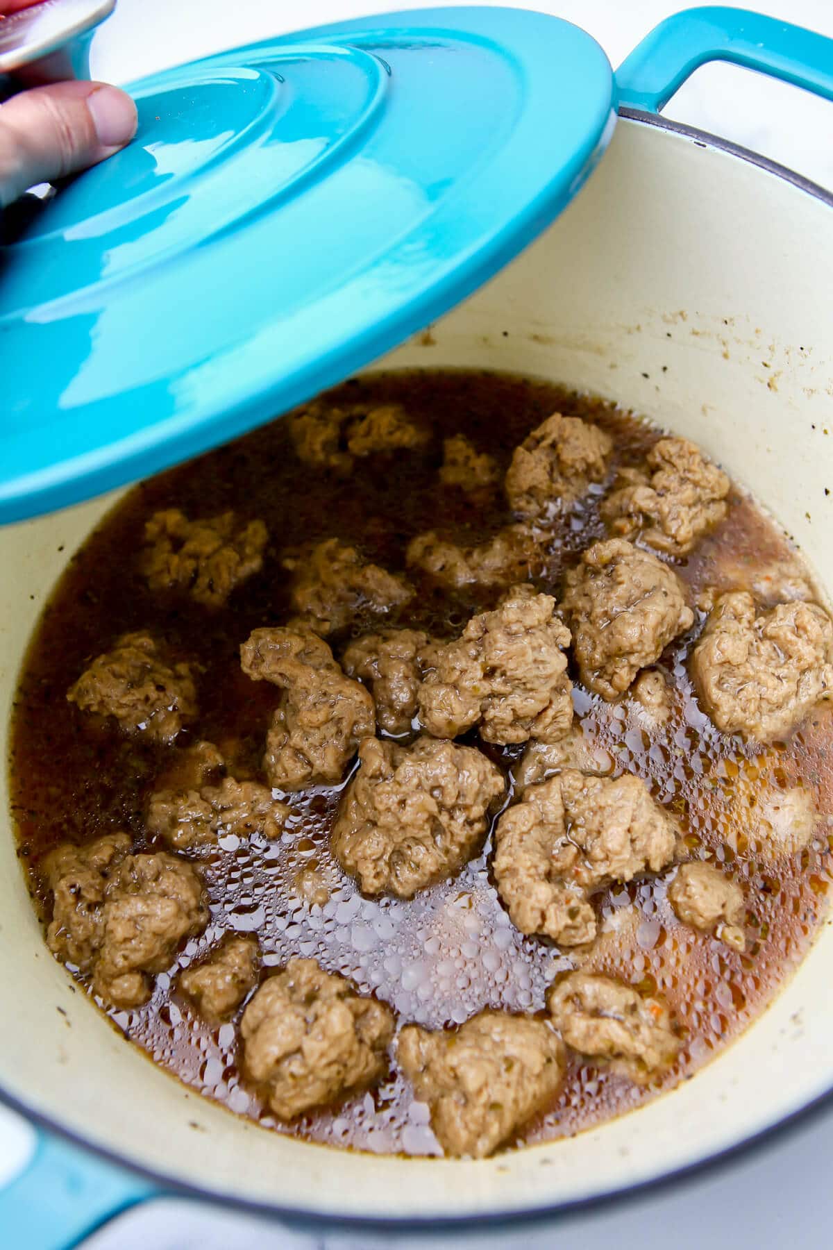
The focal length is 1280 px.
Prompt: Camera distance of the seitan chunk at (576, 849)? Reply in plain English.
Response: The seitan chunk at (576, 849) sits 355 mm from the camera.

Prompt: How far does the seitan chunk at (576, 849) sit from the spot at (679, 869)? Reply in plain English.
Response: The spot at (679, 869) and the seitan chunk at (576, 849) are 31 mm apart.

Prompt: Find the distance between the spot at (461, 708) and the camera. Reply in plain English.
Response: The camera is separated from the spot at (461, 708) by 369 mm.

